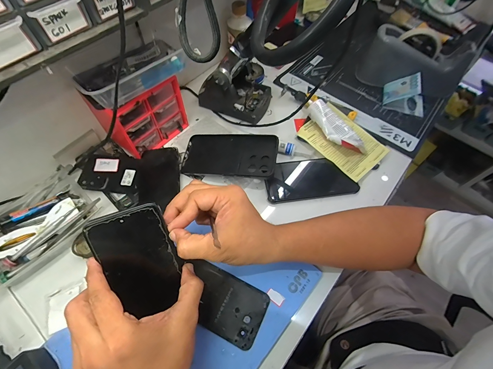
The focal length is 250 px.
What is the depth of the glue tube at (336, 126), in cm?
48.3
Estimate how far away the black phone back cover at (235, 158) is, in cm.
44.2
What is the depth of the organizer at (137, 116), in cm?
44.6
